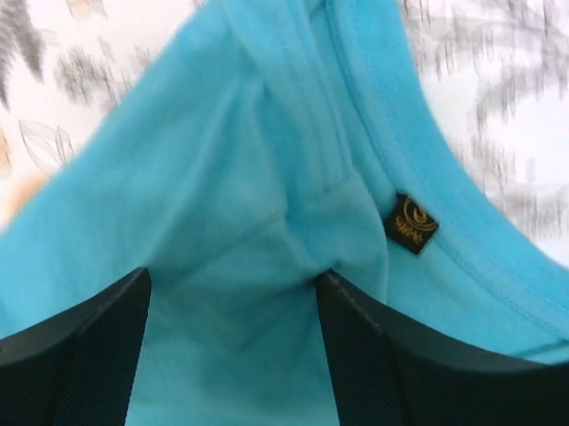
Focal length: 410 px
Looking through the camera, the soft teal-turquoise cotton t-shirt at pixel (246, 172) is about 14 cm away.
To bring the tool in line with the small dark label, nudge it right.
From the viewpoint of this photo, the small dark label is 14 cm away.
